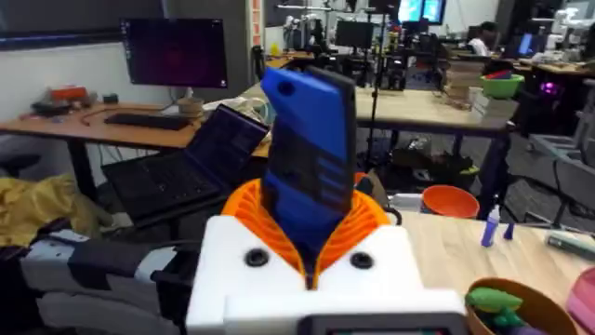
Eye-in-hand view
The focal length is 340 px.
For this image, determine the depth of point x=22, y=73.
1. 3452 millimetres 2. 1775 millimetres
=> 2
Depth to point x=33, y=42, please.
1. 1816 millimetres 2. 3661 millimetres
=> 1
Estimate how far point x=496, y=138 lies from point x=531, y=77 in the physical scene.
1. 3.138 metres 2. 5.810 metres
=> 1
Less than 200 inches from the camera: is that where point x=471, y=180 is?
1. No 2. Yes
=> 2
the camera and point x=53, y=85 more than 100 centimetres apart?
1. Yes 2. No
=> 1
